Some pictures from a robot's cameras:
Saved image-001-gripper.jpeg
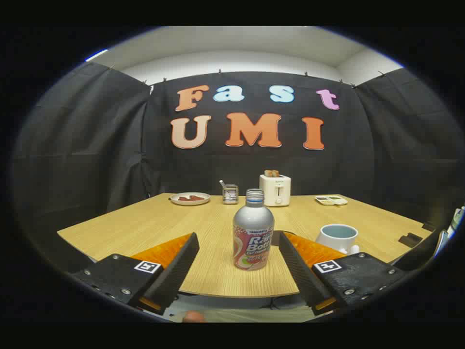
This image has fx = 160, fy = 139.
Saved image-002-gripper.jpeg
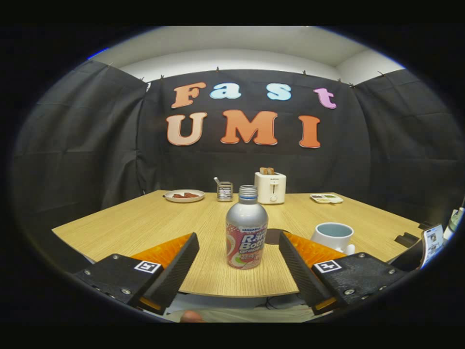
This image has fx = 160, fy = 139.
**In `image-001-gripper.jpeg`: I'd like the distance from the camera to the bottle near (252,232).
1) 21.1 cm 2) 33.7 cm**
1) 21.1 cm

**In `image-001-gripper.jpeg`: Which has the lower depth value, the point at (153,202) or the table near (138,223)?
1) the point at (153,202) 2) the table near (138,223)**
2) the table near (138,223)

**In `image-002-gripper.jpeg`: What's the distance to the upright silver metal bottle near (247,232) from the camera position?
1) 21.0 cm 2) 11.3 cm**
1) 21.0 cm

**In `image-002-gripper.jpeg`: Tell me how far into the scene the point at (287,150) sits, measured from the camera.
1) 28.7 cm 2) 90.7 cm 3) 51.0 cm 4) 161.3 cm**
2) 90.7 cm

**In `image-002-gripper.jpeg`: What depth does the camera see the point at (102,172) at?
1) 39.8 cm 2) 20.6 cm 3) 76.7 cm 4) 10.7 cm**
3) 76.7 cm

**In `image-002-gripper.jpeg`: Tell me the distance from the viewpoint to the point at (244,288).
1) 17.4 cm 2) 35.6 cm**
1) 17.4 cm

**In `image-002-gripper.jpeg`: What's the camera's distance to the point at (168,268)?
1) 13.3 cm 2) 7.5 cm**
2) 7.5 cm

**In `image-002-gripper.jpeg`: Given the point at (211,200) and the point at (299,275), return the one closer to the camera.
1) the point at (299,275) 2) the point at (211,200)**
1) the point at (299,275)

